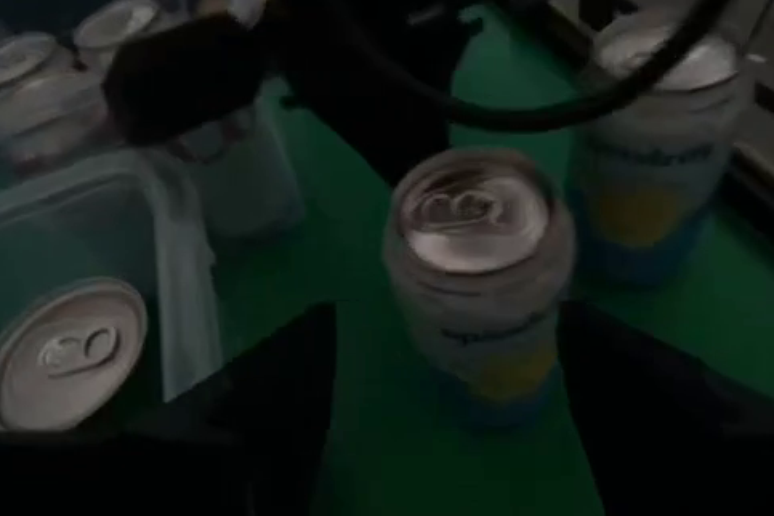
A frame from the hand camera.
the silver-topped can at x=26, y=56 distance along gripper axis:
22.3 centimeters
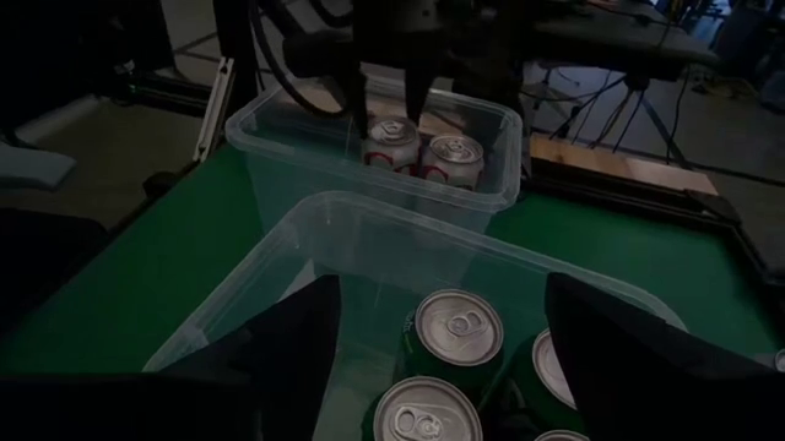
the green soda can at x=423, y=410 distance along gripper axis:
6.1 centimeters
